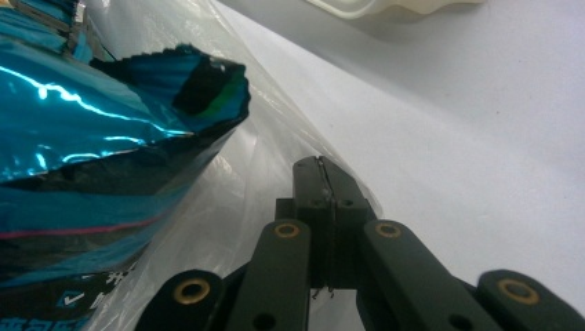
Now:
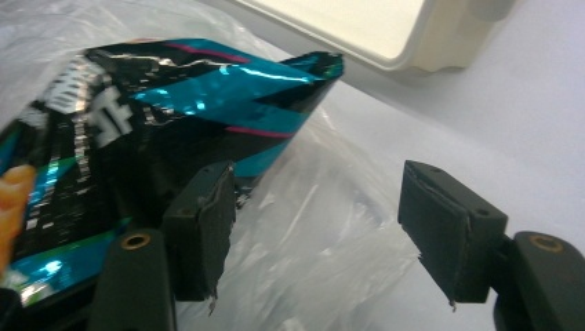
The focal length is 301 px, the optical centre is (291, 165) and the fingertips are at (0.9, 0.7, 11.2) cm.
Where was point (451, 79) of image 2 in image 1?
[458, 24]
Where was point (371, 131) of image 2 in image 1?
[328, 123]
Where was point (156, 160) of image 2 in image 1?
out of view
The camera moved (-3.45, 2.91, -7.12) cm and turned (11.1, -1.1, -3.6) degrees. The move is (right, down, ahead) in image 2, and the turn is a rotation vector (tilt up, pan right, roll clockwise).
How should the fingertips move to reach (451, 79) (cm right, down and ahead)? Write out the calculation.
In image 1: (458, 24)
Lens distortion: small
With the camera's turn undone = (458, 24) rotated by (-11.1, 1.1, 3.6) degrees = (461, 99)
Disparity in y = 99 - 79 = 20 px
Pixels from centre = 99 - 165 = -66 px
Depth = (focal length * move down - pixels from centre * move ahead) / disparity = (301 * 2.91 - (-66) * (-7.12)) / 20 = (875.91 - 469.92) / 20 = 405.99 / 20 = 20.3 cm
Right of the camera = (x - centre x) * depth / focal length = (451 - 291) * 20.3 / 301 = 10.8 cm
Down from the camera = (y - centre y) * depth / focal length = (79 - 165) * 20.3 / 301 = -5.8 cm
Offset = (right, down, depth) - fingertips = (10.8, -5.8, 20.3) - (0.9, 0.7, 11.2) = (9.9, -6.5, 9.1) cm
Between the fingers? no
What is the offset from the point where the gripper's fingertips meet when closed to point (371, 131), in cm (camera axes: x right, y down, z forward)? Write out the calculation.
In image 1: (328, 123)
Lens distortion: small
With the camera's turn undone = (328, 123) rotated by (-11.1, 1.1, 3.6) degrees = (334, 184)
Disparity in y = 184 - 131 = 53 px
Pixels from centre = 184 - 165 = 19 px
Depth = (focal length * move down - pixels from centre * move ahead) / disparity = (301 * 2.91 - 19 * (-7.12)) / 53 = (875.91 - (-135.28)) / 53 = 1011.19 / 53 = 19.1 cm
Right of the camera = (x - centre x) * depth / focal length = (371 - 291) * 19.1 / 301 = 5.1 cm
Down from the camera = (y - centre y) * depth / focal length = (131 - 165) * 19.1 / 301 = -2.2 cm
Offset = (right, down, depth) - fingertips = (5.1, -2.2, 19.1) - (0.9, 0.7, 11.2) = (4.2, -2.9, 7.9) cm
Between the fingers? no
